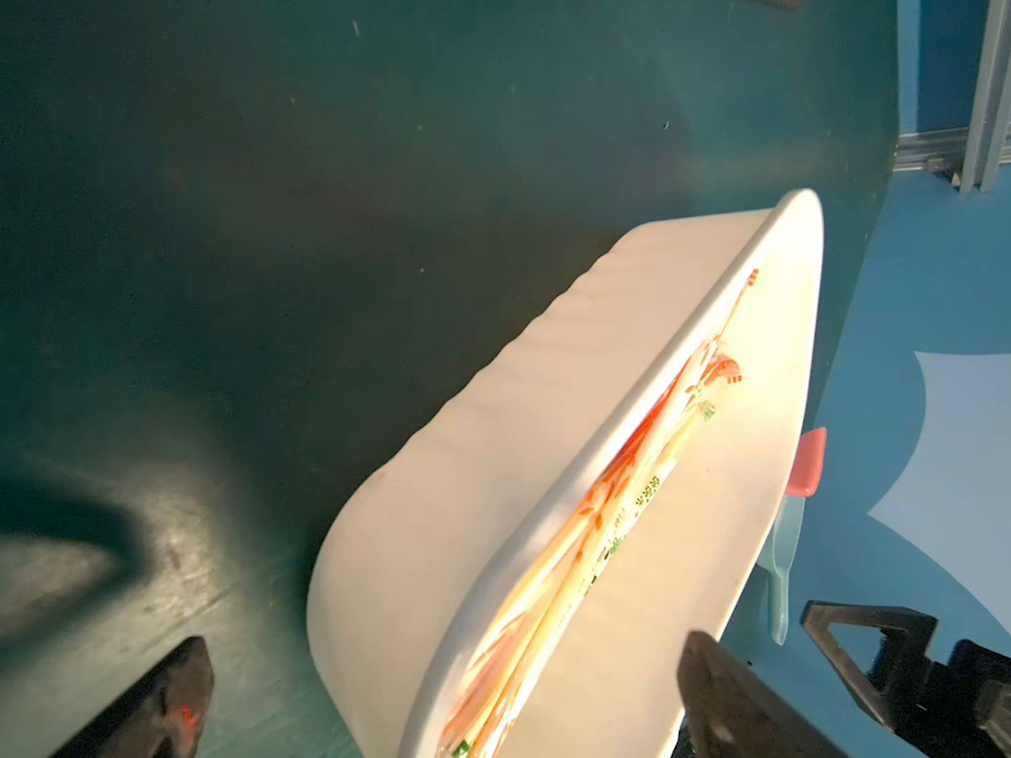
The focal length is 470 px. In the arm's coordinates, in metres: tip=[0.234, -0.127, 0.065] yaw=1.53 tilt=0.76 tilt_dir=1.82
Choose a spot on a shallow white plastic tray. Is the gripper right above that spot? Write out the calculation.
Shallow white plastic tray: at (452, 518)
Going straight down, the gripper lands at: (422, 600)
Gap right in the picture ≈ 0.015 m
Gap up in the picture ≈ 0.010 m
Picture right, in the arm's axes = (cos(yaw), sin(yaw)) = (cos(1.53), sin(1.53)) = (0.041, 0.999)
Picture up, in the arm's axes = (-sin(yaw), cos(yaw)) = (-0.999, 0.041)
Move = gap right × picture right + gap up × picture up = 0.015 × (0.041, 0.999) + 0.010 × (-0.999, 0.041) = (-0.009, 0.015) m
New position = tip + move = (0.234, -0.127) + (-0.009, 0.015) = (0.225, -0.112) m
Distance to move = √((-0.009)² + 0.015²) = 0.017 m
Lined up (within 0.02 m)? 0.017 < 0.02, so yes
